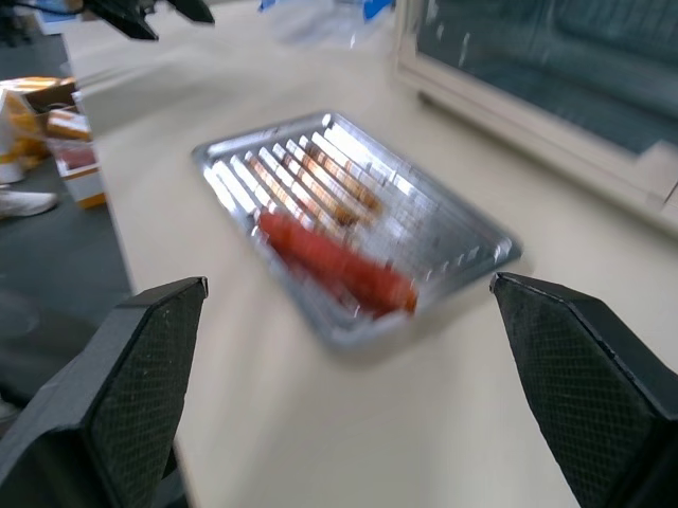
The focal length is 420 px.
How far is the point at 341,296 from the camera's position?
0.235m

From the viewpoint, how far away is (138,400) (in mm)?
67

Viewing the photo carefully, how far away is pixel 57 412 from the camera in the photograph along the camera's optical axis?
0.056m

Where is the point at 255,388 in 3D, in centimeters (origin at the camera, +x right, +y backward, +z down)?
(-3.9, -20.7, 6.7)

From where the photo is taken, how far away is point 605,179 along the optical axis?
11.02 inches

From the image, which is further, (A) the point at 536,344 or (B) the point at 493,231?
(B) the point at 493,231

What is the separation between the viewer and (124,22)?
1.244 ft

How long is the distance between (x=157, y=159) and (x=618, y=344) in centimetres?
37.3

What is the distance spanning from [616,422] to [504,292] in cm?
4.2

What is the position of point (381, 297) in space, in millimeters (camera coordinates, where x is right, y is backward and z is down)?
(25, -221, 23)

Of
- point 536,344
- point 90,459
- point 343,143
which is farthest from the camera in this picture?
point 343,143

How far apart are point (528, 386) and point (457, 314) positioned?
0.146 meters

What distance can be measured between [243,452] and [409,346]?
95 mm

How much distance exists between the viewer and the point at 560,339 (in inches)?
2.98

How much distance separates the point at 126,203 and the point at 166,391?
28.1 cm

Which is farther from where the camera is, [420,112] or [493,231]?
[420,112]

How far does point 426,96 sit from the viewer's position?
1.436 feet

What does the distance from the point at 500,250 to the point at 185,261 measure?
201 mm

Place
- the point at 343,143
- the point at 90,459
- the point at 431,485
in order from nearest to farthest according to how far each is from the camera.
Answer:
the point at 90,459, the point at 431,485, the point at 343,143

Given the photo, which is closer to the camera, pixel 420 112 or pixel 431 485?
pixel 431 485

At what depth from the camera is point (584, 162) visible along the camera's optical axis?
0.289 metres

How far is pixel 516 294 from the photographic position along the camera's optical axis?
0.094 meters

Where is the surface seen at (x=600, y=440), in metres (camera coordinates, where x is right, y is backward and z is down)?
(0.042, -0.065, 0.029)
